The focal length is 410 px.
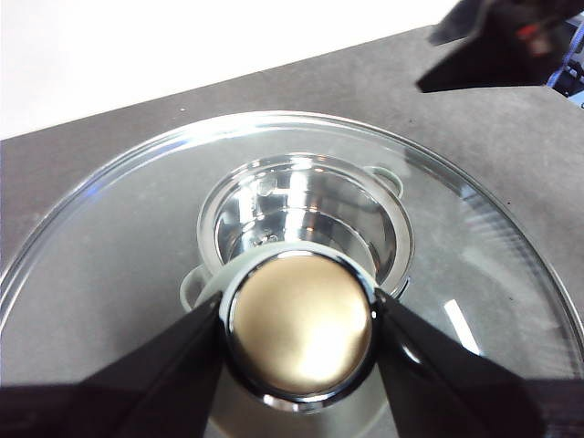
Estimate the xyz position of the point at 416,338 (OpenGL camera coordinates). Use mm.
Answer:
(27, -27, -95)

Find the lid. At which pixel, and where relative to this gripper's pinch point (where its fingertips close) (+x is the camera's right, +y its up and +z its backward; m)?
(129, 237), offset (-0.242, 0.001, -0.462)

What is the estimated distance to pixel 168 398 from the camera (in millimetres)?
83

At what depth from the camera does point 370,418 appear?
12.8 cm

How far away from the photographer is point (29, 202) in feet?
2.062

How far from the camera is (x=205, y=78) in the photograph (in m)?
0.854

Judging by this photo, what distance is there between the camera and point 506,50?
26.7 centimetres

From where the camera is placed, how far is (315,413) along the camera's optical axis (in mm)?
116

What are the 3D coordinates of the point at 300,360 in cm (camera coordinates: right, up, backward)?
(0.0, -3.4, -10.1)

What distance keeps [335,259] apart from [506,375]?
49mm

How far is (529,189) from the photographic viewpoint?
718 millimetres

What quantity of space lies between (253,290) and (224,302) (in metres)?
0.013

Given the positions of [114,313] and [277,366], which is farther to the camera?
[114,313]

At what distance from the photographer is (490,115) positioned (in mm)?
858

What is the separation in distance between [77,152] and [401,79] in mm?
681

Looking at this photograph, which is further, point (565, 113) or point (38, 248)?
point (565, 113)

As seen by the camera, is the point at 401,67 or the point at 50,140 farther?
the point at 401,67

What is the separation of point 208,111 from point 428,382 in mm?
786
